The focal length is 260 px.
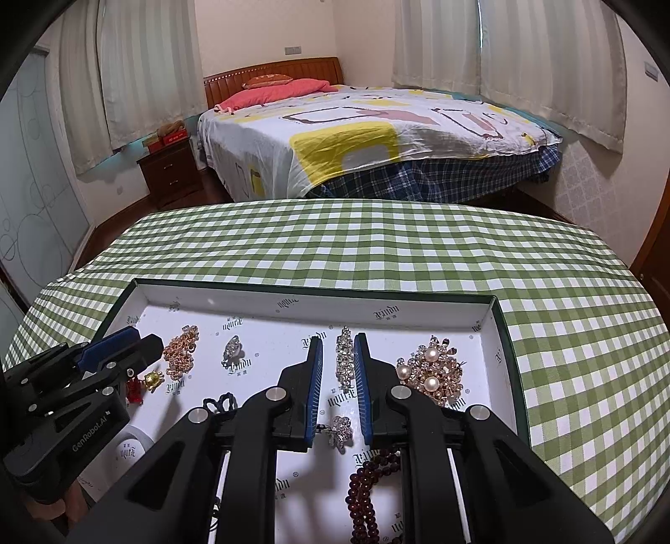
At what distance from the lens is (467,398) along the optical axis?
0.457 feet

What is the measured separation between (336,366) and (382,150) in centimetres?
41.8

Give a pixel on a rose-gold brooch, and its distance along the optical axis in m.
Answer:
[180, 354], 0.178 m

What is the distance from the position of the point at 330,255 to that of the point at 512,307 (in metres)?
0.189

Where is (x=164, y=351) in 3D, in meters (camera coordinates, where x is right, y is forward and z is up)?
(-0.152, 0.181, -0.062)

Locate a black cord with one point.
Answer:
(220,404)

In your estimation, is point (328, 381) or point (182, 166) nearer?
point (328, 381)

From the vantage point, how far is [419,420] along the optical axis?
60 mm

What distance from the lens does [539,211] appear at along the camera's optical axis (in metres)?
1.138

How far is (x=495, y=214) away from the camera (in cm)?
32.6

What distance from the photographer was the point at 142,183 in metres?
1.720

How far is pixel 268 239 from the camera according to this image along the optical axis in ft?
1.031

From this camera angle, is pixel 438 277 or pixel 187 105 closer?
pixel 438 277

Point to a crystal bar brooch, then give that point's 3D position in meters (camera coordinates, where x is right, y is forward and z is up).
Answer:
[346, 360], at (0.005, 0.171, -0.055)

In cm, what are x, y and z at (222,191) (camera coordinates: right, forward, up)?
(-87.5, 170.3, 66.5)

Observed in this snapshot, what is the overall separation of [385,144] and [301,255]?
0.310 meters

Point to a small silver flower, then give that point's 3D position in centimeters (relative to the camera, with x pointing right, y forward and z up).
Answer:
[341, 431], at (0.2, 13.3, -9.0)

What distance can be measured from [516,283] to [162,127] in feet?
7.761

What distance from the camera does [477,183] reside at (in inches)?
26.40

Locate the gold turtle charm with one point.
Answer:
(153, 379)

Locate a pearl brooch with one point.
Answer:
(431, 375)

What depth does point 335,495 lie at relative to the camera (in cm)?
10.6
